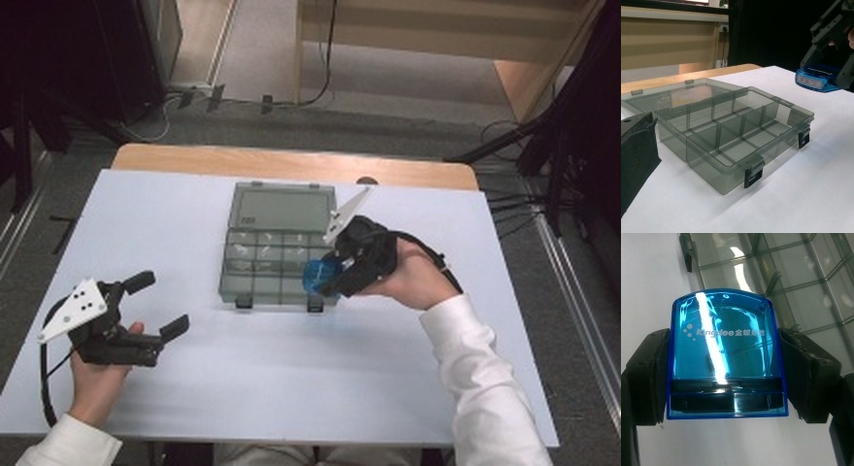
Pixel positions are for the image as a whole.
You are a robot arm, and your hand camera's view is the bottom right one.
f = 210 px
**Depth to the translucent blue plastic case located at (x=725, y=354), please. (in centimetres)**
Depth: 8.6 cm.

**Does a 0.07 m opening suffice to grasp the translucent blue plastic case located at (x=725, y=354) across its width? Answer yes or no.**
Yes.

